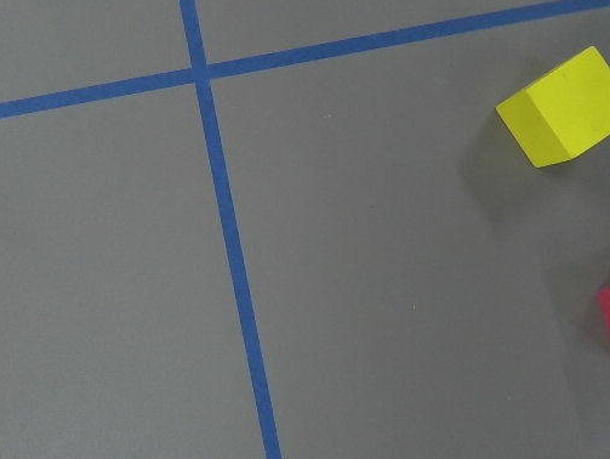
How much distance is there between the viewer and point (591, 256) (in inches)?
15.08

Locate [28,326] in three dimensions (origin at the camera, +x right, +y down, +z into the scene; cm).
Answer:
(-18.2, 6.3, 37.2)

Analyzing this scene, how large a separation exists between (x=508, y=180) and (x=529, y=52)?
8.7 centimetres

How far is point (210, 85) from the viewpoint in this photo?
371 millimetres

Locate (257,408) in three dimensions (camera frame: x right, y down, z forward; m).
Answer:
(-0.031, 0.119, 0.378)

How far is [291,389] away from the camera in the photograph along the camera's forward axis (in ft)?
1.244

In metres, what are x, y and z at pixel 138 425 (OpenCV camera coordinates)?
(-0.110, 0.129, 0.376)

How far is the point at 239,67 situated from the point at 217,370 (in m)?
0.202

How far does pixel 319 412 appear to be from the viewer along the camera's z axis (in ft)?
1.248

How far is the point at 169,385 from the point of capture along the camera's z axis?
37.6 centimetres

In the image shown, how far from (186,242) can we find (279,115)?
104 millimetres

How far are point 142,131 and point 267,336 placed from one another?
0.159m

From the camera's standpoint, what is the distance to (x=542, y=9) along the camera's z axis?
37.6 cm

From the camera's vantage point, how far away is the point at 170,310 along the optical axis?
0.374m

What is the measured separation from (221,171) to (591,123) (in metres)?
0.229

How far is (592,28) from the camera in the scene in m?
0.378

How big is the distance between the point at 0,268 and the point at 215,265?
0.141m

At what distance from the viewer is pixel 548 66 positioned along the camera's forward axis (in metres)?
0.378
